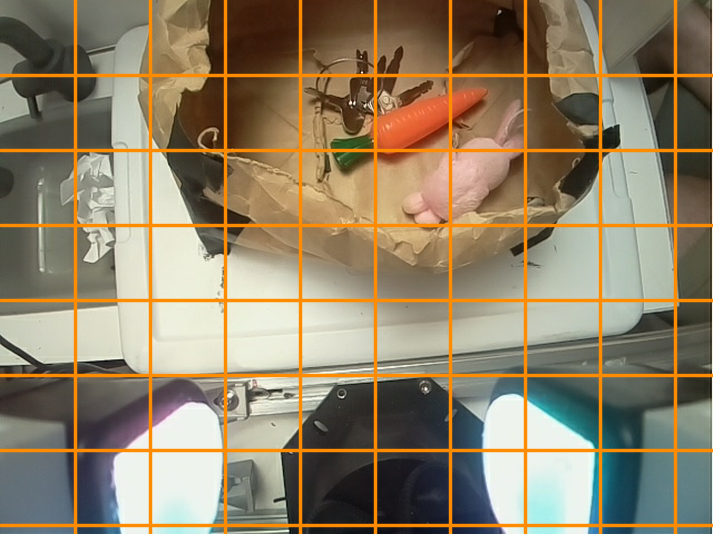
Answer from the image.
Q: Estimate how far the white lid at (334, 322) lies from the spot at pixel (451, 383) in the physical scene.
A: 99mm
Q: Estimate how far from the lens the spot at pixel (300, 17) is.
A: 281mm
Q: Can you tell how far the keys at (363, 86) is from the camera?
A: 290mm
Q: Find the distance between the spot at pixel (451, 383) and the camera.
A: 273mm
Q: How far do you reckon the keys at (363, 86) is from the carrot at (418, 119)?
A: 57mm
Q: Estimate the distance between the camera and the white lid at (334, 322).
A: 280mm
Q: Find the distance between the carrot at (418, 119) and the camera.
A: 268mm
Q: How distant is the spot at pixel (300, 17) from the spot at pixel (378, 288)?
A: 223mm
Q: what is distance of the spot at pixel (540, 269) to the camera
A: 277mm
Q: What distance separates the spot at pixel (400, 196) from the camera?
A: 284mm
